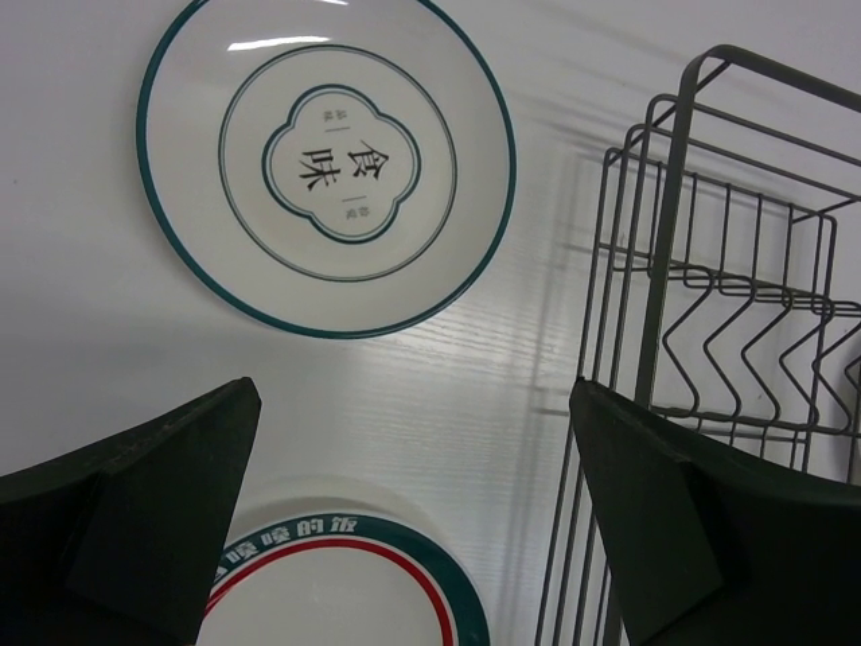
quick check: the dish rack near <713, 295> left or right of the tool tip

Right.

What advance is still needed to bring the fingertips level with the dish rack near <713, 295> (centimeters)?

Around 17.7 centimeters to go.

